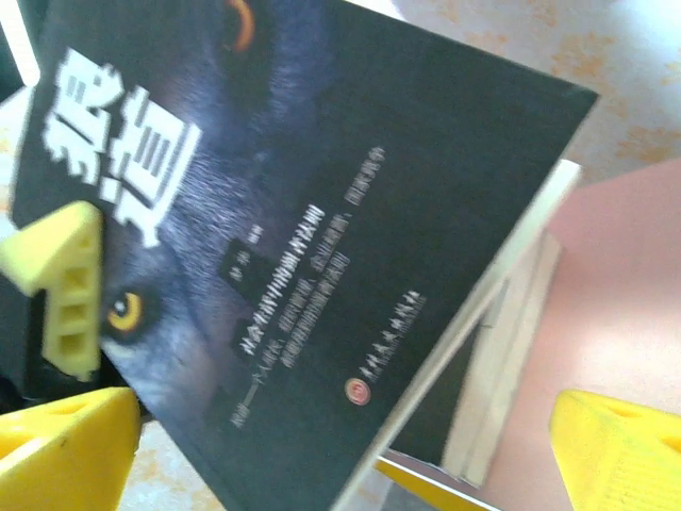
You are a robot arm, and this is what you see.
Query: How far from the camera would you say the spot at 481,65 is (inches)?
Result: 3.4
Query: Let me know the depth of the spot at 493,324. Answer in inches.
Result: 8.1
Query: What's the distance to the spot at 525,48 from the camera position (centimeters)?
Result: 41.1
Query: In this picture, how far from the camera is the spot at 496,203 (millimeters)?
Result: 83
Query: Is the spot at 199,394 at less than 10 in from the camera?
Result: Yes
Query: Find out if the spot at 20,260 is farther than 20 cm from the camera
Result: No
